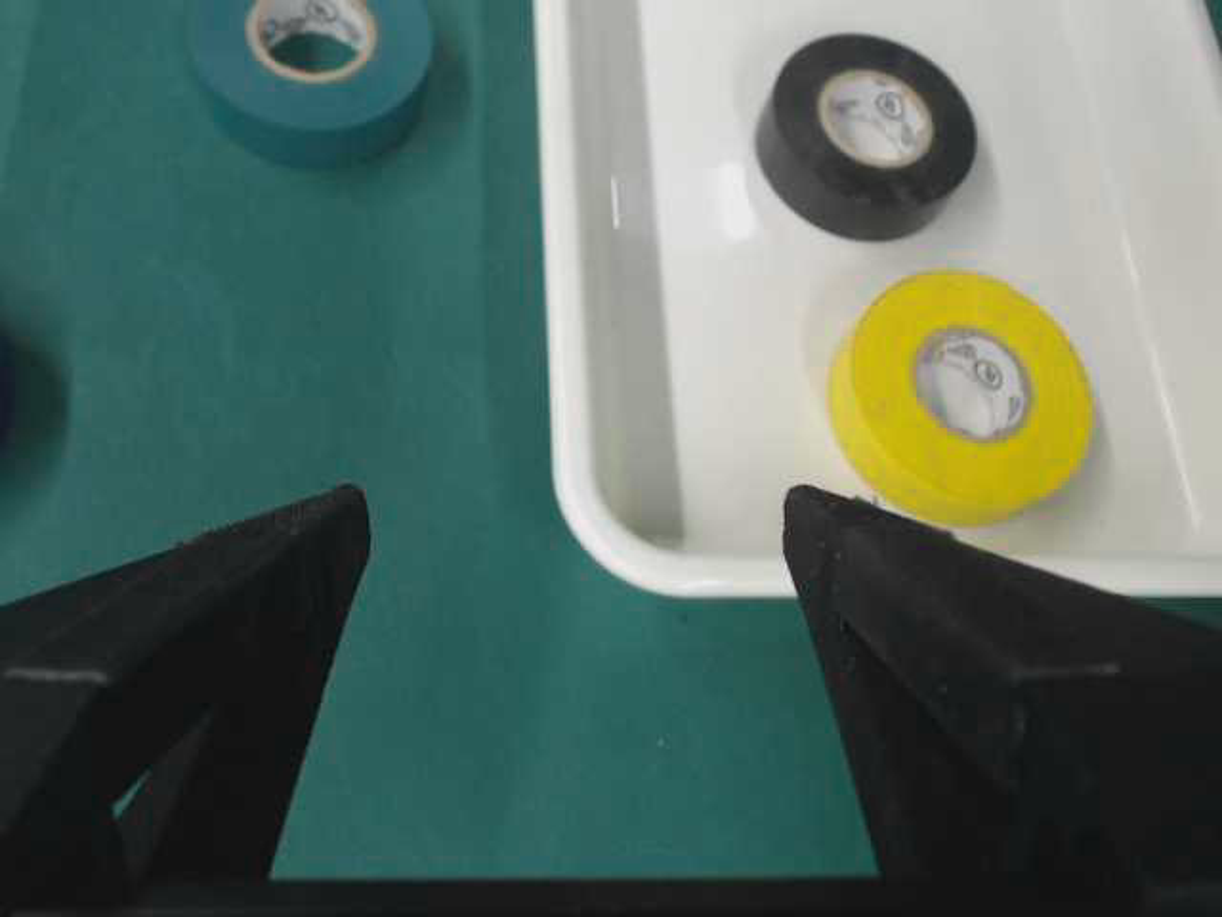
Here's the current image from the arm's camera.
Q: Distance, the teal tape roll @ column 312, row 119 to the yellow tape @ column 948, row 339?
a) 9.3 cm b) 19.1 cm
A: b
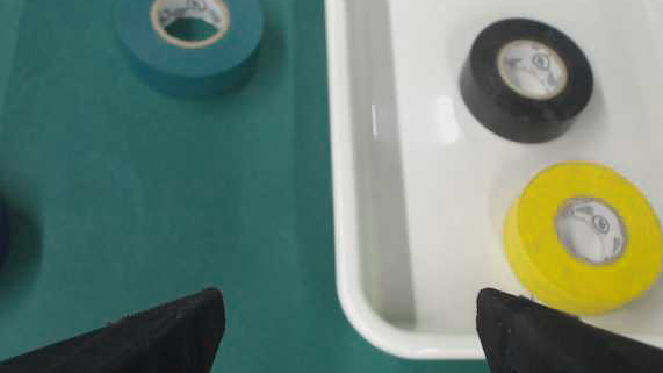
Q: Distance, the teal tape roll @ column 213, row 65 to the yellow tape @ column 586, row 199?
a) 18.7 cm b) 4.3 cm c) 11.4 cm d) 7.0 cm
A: a
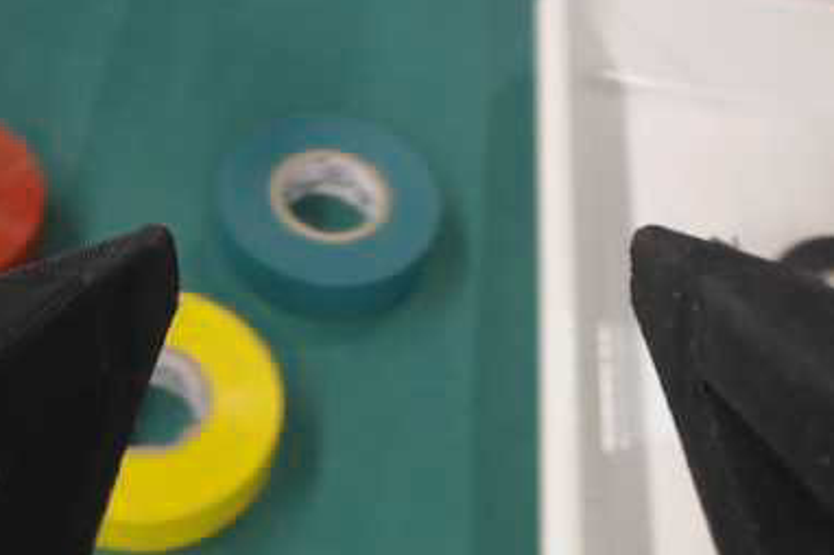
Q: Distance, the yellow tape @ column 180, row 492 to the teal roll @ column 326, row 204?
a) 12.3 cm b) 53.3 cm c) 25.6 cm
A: a
